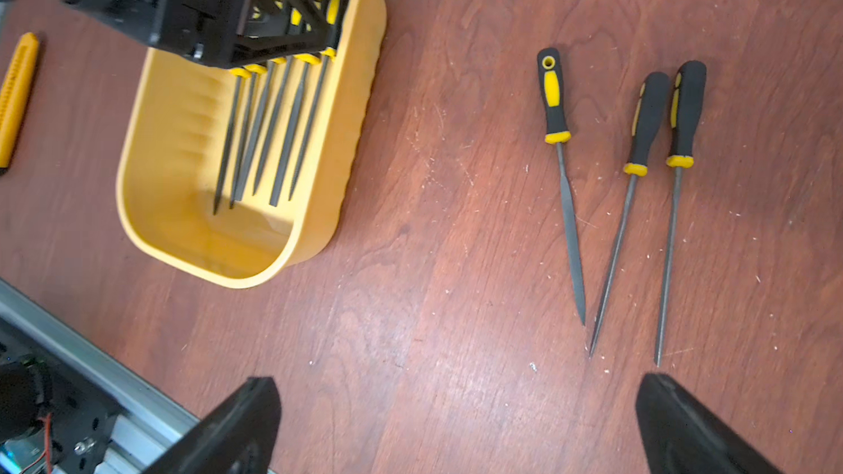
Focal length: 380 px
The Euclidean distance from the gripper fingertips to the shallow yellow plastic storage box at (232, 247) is two hundred seventy-two millimetres.
